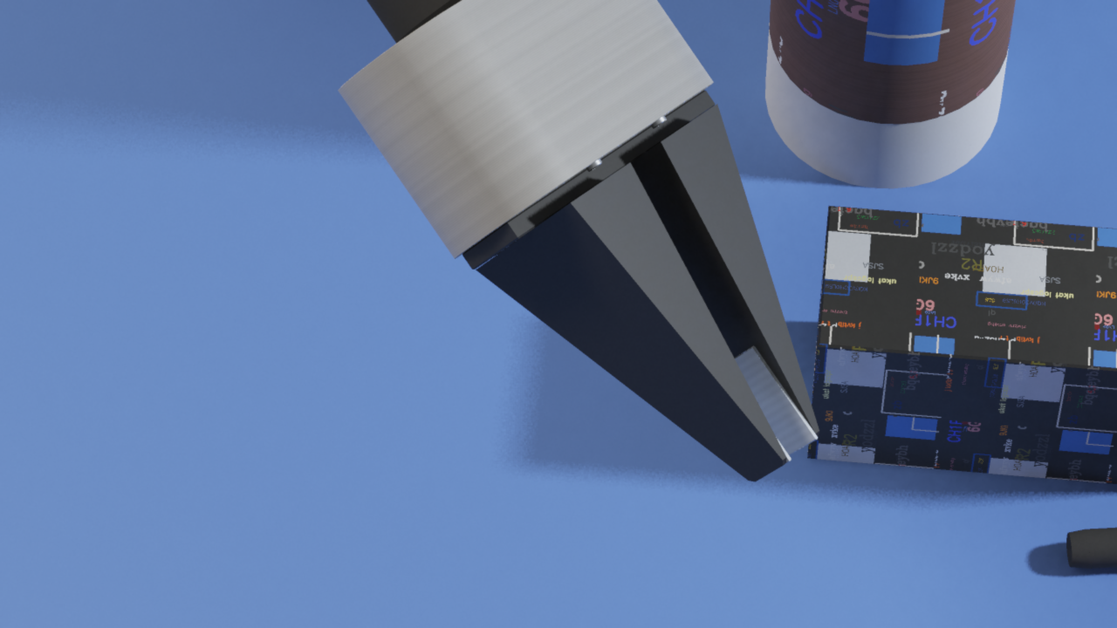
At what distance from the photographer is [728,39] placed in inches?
59.81

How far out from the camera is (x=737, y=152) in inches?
58.65

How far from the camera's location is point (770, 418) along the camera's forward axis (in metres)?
1.210

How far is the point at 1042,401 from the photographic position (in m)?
1.369

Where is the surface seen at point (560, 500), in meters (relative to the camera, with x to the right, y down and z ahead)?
(0.001, 0.065, 1.406)

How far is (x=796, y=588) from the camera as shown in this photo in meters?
1.386

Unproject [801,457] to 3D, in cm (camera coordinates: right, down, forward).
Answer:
(8.6, 5.1, 141.6)

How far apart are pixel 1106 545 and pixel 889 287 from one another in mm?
117

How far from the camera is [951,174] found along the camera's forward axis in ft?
4.868

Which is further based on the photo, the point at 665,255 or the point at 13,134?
the point at 13,134

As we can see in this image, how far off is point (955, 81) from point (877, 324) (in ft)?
0.393

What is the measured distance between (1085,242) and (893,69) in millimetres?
98

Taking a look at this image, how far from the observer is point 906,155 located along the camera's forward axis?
1464 mm

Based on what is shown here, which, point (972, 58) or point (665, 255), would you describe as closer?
point (665, 255)

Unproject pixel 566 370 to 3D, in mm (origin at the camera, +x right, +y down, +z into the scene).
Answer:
(3, 20, 1436)

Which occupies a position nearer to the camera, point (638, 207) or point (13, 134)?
point (638, 207)

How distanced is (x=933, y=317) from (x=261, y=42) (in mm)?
306

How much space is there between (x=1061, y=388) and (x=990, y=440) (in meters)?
0.042

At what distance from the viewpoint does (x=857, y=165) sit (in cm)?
147.1

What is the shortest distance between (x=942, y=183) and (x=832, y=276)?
0.127 meters

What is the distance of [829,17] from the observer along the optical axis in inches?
55.46
